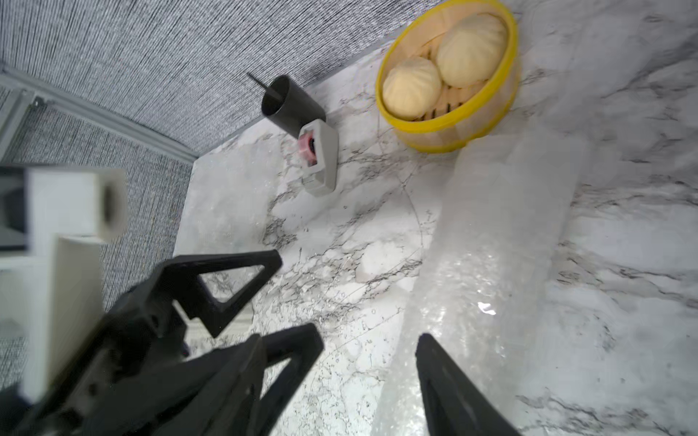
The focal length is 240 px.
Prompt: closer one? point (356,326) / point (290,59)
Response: Point (356,326).

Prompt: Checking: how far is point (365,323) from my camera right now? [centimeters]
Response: ~32.8 centimetres.

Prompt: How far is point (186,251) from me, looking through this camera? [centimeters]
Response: ~71.2 centimetres.

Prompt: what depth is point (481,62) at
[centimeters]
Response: ~26.2 centimetres.

